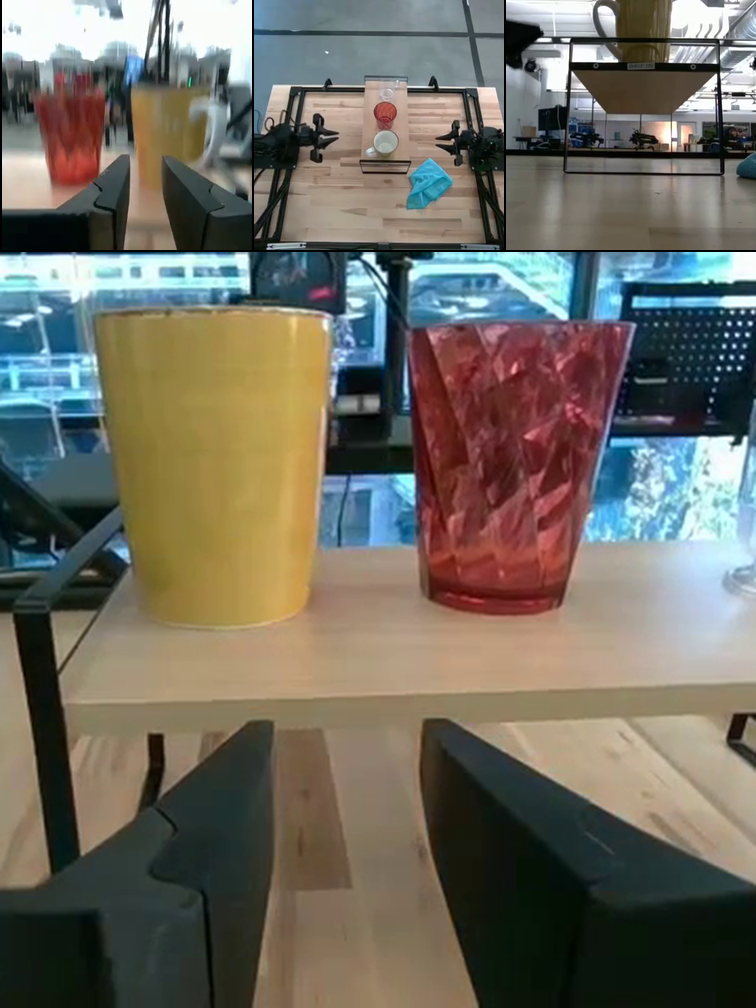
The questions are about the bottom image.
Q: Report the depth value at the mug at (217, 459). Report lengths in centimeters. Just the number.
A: 24.6
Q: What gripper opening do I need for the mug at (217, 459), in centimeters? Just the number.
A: 8.1
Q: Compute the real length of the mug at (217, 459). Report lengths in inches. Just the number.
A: 4.6
